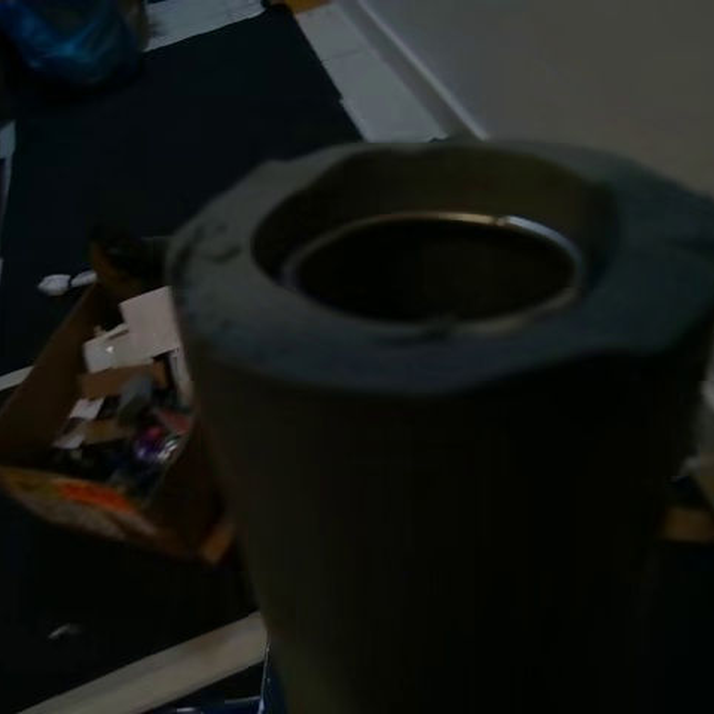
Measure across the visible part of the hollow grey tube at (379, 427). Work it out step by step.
Real size: about 5.6 cm
Endpoints: (206, 429), (690, 426)
Apparent size = sqrt((690 - 206)^2 + (429 - 426)^2) = 484 px
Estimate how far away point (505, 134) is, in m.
1.13
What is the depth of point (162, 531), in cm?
80.6
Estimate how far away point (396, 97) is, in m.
1.54
